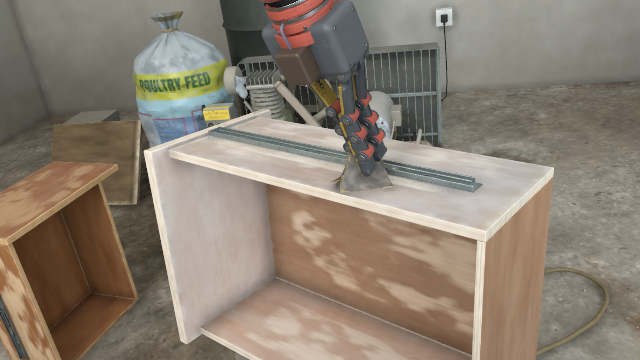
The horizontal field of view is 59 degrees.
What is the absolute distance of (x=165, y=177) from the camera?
2.740 ft

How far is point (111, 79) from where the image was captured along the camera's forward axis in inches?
137.70

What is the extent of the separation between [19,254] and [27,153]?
1.771m

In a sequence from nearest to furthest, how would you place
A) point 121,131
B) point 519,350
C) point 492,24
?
point 519,350, point 121,131, point 492,24

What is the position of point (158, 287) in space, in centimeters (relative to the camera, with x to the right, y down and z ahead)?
(-51.3, 34.2, 179.7)

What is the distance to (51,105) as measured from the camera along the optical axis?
3.658 meters

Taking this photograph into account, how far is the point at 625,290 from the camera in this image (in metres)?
1.521

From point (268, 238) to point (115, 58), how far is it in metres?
2.779

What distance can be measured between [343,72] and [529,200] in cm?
25.4

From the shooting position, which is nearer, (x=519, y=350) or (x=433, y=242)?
(x=519, y=350)

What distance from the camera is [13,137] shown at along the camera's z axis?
3.362 meters

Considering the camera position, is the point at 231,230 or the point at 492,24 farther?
the point at 492,24

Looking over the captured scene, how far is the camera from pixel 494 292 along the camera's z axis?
58.7 cm

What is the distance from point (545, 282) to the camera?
159.1 cm

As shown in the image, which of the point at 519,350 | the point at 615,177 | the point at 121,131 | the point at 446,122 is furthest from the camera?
the point at 446,122

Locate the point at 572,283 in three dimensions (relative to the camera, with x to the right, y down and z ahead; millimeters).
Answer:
(703, 288, 1573)

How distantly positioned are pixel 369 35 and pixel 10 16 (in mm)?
2140

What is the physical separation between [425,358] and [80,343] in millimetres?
1128

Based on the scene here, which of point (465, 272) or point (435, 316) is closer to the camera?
point (465, 272)

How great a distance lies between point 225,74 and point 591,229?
1.243 m

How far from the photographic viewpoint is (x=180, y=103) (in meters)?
2.165

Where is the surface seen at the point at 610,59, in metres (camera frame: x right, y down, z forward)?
(1.513, -0.628, 2.943)

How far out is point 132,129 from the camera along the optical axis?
2.387 metres
